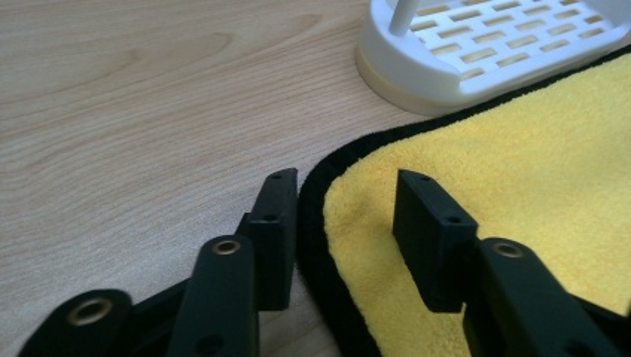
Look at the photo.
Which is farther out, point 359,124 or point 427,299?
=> point 359,124
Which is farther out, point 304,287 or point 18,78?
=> point 18,78
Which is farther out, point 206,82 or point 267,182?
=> point 206,82
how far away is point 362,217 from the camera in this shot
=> around 9.9 centimetres
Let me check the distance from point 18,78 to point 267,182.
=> around 12.1 centimetres
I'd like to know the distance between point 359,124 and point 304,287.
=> around 7.7 centimetres
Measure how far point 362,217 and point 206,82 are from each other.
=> around 9.2 centimetres
